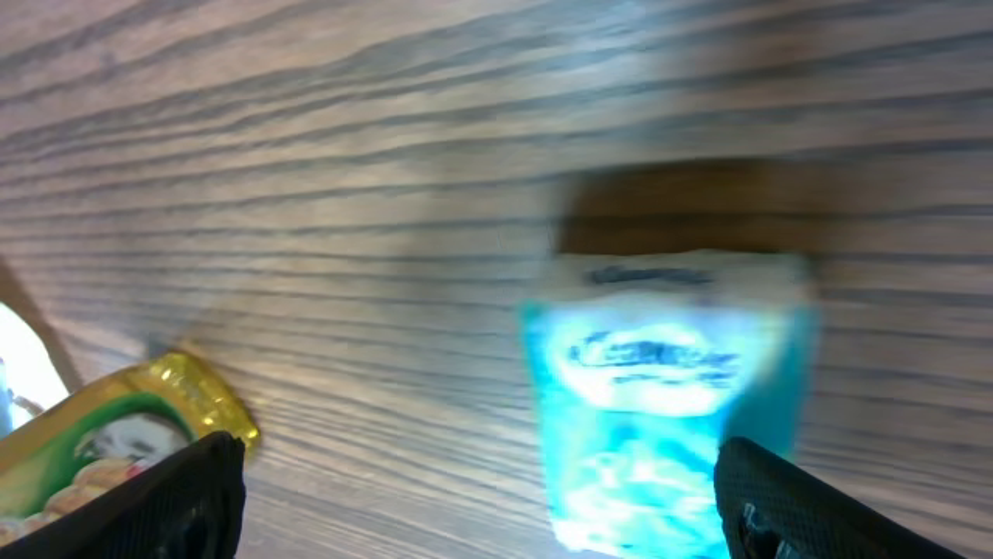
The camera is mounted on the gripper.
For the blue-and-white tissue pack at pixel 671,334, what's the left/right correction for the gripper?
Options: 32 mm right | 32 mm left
32 mm right
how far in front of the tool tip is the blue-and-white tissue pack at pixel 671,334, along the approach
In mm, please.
6 mm
